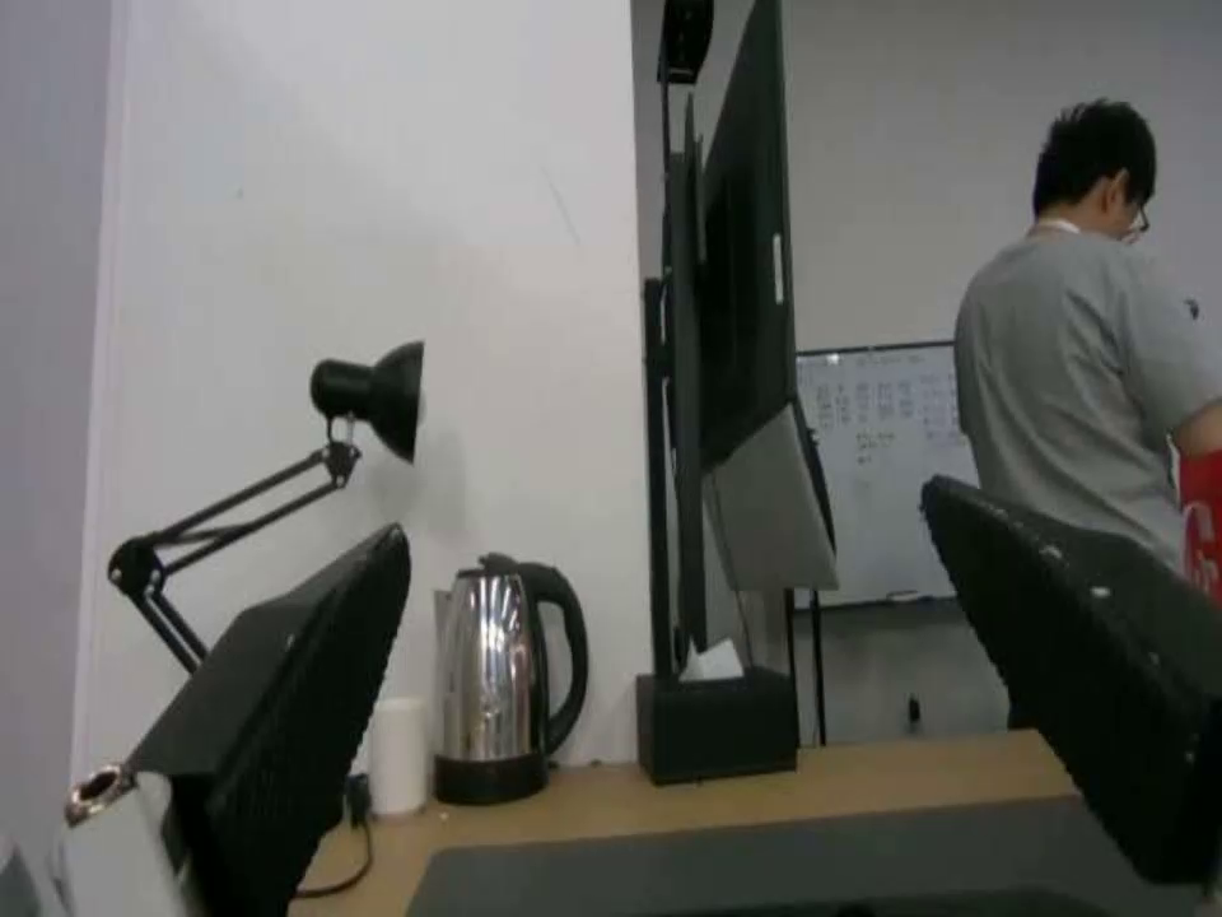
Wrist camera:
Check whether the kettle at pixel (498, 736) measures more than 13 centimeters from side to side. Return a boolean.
true
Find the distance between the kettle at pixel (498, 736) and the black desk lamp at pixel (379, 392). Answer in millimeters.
about 355 millimeters
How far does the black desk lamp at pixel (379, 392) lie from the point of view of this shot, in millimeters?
about 752 millimeters
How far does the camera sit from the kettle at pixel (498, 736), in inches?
about 30.8 inches
